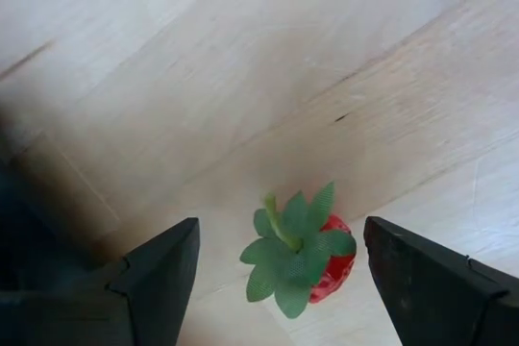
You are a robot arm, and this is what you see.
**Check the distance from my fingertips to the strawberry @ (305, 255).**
1.4 cm

